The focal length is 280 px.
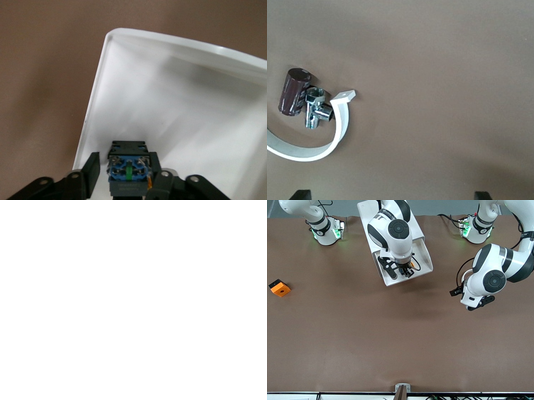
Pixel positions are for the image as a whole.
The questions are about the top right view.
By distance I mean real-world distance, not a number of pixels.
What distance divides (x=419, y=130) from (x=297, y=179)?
241 mm

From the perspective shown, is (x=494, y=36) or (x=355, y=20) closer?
(x=494, y=36)

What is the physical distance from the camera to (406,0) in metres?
0.302

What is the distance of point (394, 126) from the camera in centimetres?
37.6

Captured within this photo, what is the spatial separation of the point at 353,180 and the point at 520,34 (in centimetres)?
32.0

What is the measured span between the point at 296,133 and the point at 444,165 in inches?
8.94

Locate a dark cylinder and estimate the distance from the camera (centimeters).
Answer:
(294, 91), 35.6 centimeters

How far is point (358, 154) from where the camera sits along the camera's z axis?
0.412 metres

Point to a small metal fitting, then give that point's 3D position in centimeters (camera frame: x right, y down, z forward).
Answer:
[317, 106], at (-11.0, 0.9, 37.0)

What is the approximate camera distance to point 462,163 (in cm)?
38.0

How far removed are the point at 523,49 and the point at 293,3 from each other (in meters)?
0.272

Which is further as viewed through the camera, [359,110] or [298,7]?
[359,110]

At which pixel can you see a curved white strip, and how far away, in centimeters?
(303, 154), 41.7 centimeters

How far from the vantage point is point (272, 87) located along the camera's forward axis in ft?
1.292

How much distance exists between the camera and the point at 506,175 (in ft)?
1.224

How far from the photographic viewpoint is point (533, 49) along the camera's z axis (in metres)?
0.295

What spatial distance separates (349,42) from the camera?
33.8 cm

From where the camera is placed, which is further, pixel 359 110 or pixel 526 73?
pixel 359 110

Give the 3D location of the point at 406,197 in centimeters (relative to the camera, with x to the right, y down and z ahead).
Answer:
(1.0, 15.3, 43.0)

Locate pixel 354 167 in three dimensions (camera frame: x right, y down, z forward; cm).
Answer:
(-7.0, 10.3, 42.5)
